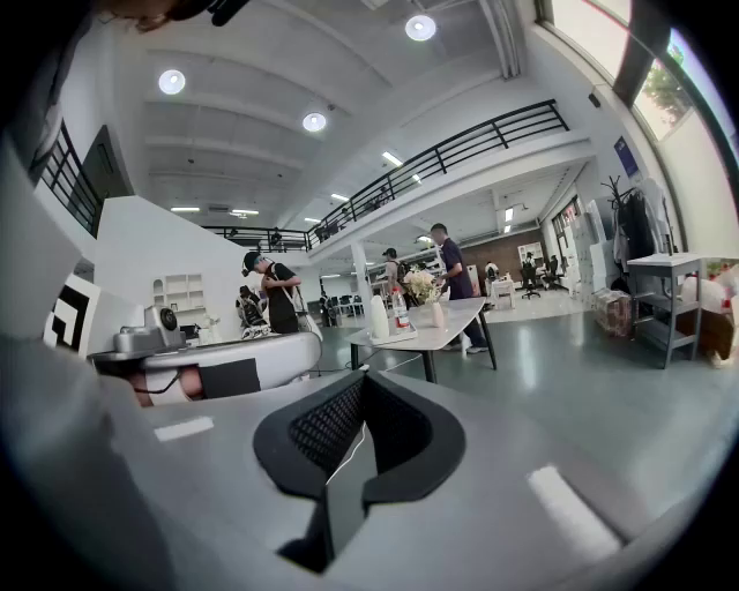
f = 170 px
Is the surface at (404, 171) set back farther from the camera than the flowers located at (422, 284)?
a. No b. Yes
b. Yes
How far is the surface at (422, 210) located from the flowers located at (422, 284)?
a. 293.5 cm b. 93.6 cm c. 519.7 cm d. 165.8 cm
a. 293.5 cm
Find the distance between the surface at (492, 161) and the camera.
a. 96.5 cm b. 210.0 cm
b. 210.0 cm
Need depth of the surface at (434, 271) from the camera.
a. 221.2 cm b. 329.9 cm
b. 329.9 cm
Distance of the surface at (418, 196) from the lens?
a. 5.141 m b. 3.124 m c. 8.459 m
b. 3.124 m
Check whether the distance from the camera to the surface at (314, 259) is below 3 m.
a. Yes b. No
b. No
